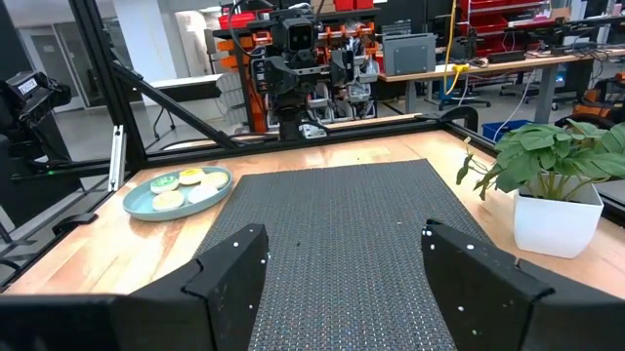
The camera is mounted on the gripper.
distance pixel (x=230, y=197) and pixel (x=437, y=21)
Give it in feet. Tell me briefly. Answer: Just about 13.3 ft.
i need the depth for pixel (x=437, y=21)
Give it in feet. Tell me briefly. Answer: Looks like 12.3 ft.
Distance of pixel (x=499, y=23) from the lens in feet? Answer in a sentence. Answer: Its depth is about 12.0 ft.
How much further from the lens than pixel (x=525, y=278) is pixel (x=361, y=60) in feet? Tell me briefly. Answer: Looks like 6.9 ft.
